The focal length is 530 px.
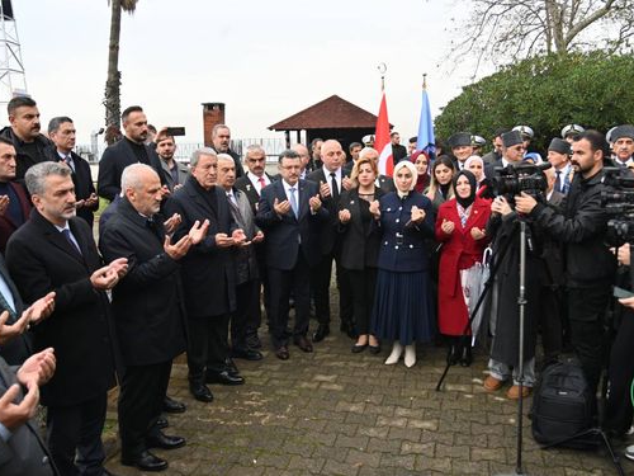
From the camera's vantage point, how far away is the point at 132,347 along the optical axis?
11.8 feet

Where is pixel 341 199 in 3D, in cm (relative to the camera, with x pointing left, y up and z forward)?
(-28, 43, 610)

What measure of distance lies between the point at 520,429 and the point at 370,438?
1.17 m

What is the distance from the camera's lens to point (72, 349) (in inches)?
126

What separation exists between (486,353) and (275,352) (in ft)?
7.71

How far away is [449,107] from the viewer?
1356 cm

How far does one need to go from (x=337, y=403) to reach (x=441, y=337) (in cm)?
198

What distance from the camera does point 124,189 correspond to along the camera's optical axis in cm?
367

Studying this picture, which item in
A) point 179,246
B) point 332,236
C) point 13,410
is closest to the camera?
point 13,410

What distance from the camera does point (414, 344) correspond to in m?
5.72

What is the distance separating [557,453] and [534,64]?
32.9 feet

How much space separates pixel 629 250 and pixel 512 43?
14.3 meters

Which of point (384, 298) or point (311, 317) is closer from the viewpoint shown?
point (384, 298)

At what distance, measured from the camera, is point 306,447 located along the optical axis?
4.00 metres

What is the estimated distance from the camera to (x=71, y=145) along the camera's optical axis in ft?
18.5

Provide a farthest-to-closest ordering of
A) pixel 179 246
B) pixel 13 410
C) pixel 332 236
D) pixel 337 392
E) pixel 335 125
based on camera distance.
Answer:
pixel 335 125
pixel 332 236
pixel 337 392
pixel 179 246
pixel 13 410

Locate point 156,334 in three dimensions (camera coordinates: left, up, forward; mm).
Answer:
(1089, -655, 3664)

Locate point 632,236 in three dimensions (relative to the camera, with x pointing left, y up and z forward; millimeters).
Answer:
(-1911, 8, 3199)

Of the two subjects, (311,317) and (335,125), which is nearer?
(311,317)

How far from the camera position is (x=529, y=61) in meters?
11.8

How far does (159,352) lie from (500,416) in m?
2.82

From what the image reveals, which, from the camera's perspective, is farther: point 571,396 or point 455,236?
point 455,236

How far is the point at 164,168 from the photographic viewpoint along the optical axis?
6436mm
